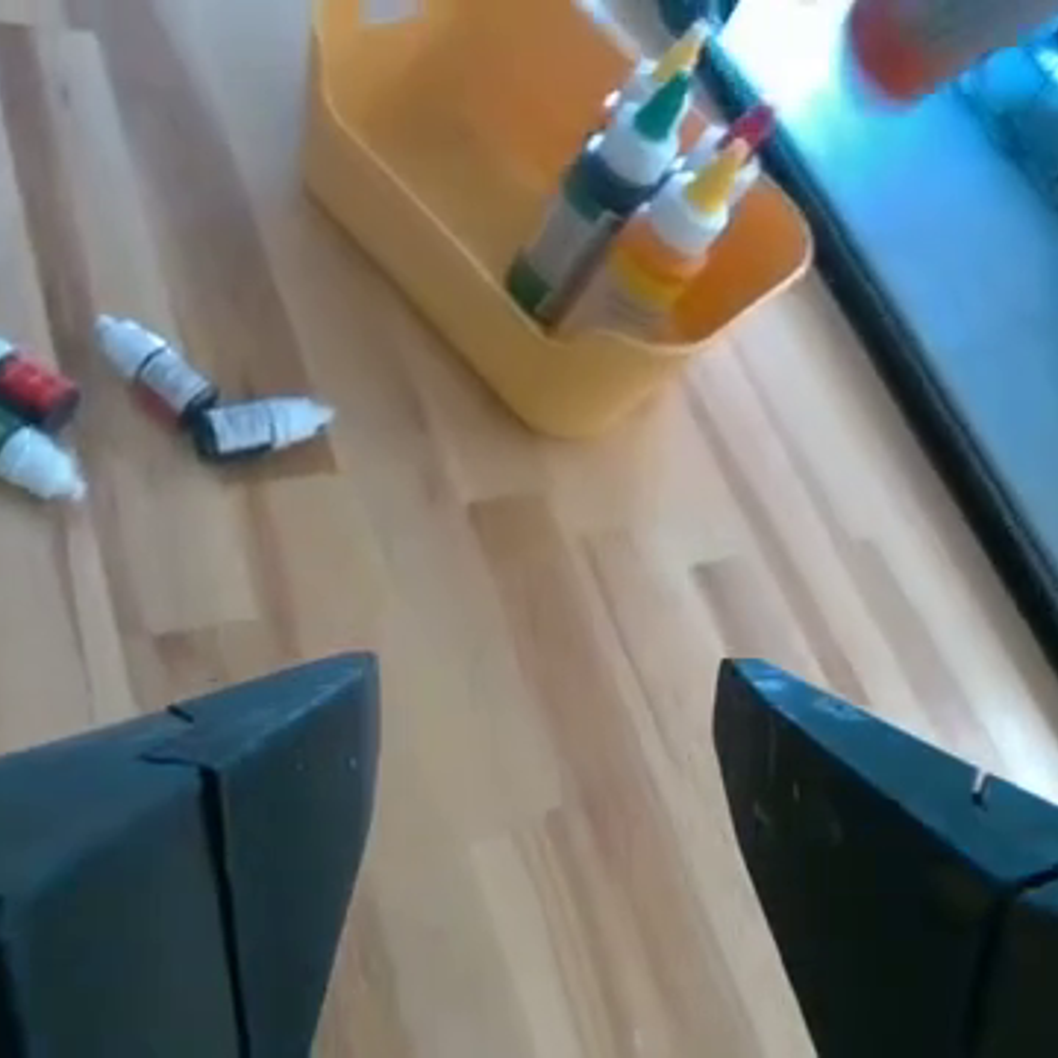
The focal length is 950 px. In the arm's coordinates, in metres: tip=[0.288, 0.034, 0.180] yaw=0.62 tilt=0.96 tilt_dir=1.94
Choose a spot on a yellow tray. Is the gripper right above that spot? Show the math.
Yellow tray: at (462, 86)
Going straight down, the gripper lands at: (271, 944)
Offset right in the picture: about 0.041 m
Offset up in the picture: about 0.367 m
Picture right, in the arm's axes = (cos(yaw), sin(yaw)) = (cos(0.62), sin(0.62)) = (0.814, 0.581)
Picture up, in the arm's axes = (-sin(yaw), cos(yaw)) = (-0.581, 0.814)
Move = offset right * picture right + offset up * picture up = 0.041 * (0.814, 0.581) + 0.367 * (-0.581, 0.814) = (-0.180, 0.323) m
Goal = tip + move = (0.288, 0.034) + (-0.180, 0.323) = (0.108, 0.357) m
Distance to move = sqrt((-0.180)^2 + 0.323^2) = 0.370 m
Lined up (within 0.02 m)? 0.370 >= 0.02, so no
